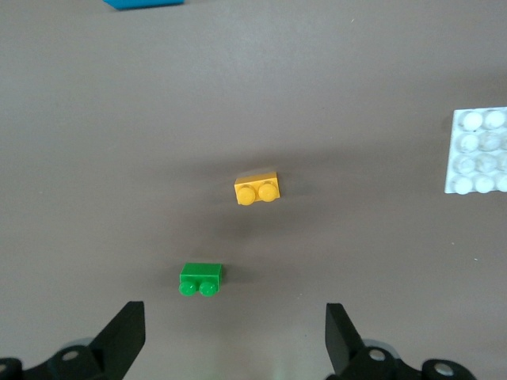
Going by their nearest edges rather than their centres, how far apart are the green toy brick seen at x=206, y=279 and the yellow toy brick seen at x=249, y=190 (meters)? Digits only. 0.131
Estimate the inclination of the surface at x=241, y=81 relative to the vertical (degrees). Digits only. 90
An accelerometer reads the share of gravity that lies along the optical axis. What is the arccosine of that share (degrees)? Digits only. 17
